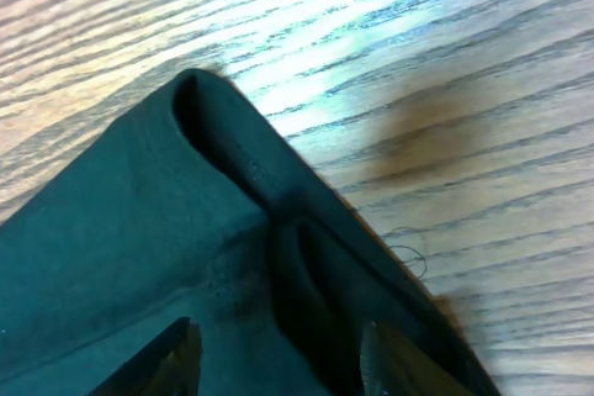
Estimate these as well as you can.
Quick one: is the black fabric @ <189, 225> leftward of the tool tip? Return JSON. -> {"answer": true}
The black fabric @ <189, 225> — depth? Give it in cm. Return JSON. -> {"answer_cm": 14.4}
